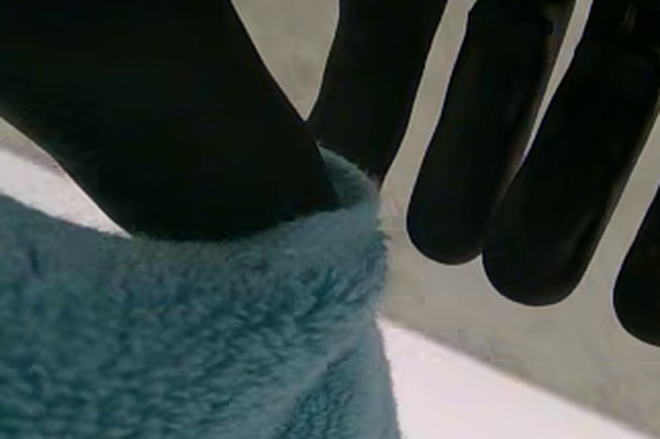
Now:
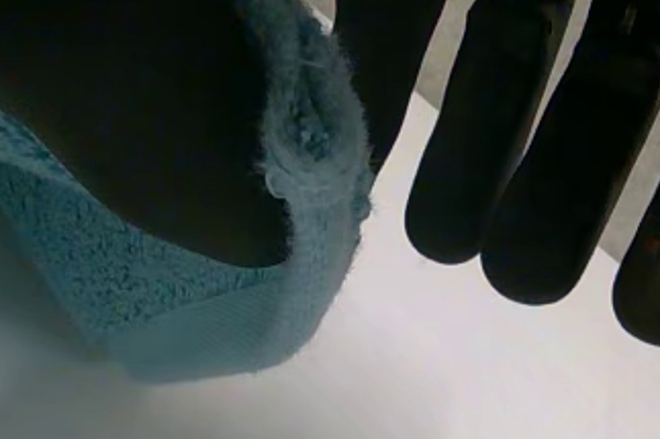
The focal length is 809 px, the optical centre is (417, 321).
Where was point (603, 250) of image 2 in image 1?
out of view
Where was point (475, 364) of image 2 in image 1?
out of view
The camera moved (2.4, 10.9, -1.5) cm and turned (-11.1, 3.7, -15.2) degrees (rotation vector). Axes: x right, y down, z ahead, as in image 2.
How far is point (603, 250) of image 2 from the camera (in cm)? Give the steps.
In image 1: out of view, so can't triangulate
Depth by eye ≈ 66.5 cm
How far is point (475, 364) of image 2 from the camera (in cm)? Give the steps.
In image 1: out of view, so can't triangulate
Depth by eye ≈ 37.2 cm
